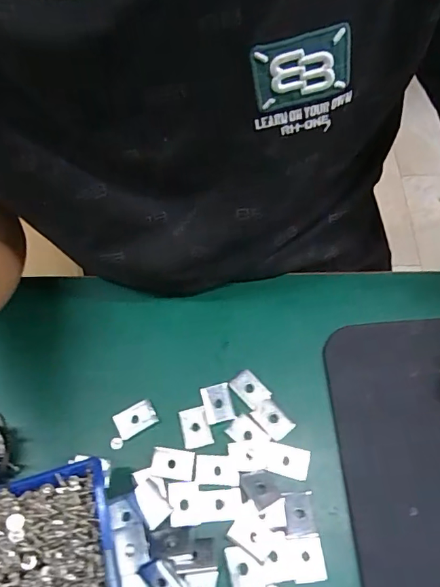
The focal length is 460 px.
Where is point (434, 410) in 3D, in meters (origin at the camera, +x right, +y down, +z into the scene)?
(0.154, 0.084, 0.330)

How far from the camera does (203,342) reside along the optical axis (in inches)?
14.38

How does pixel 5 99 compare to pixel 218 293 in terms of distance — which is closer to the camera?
pixel 5 99

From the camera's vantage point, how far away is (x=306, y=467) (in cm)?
31.7

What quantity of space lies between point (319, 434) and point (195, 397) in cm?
9.3

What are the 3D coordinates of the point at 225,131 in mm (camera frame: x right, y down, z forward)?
(3, -85, 242)

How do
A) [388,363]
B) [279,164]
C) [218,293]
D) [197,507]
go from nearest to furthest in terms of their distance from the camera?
[279,164] → [197,507] → [388,363] → [218,293]

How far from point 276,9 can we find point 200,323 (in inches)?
9.14

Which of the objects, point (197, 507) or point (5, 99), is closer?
point (5, 99)

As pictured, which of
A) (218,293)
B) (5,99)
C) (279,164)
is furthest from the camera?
(218,293)

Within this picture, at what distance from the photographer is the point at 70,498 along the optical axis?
27.8cm

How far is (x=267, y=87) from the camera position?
0.719ft

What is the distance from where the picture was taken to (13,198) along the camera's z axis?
11.47 inches

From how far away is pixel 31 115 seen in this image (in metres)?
0.235

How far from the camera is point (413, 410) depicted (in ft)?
1.086

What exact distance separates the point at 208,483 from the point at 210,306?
0.136m

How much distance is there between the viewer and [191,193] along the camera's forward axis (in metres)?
0.279

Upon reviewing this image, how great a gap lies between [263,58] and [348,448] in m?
0.255

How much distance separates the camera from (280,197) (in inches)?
11.25

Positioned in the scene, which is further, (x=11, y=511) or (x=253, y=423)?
(x=253, y=423)

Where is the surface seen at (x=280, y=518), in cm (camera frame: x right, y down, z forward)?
(3.9, 14.7, 30.0)

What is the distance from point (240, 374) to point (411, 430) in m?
0.128

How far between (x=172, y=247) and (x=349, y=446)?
0.614ft
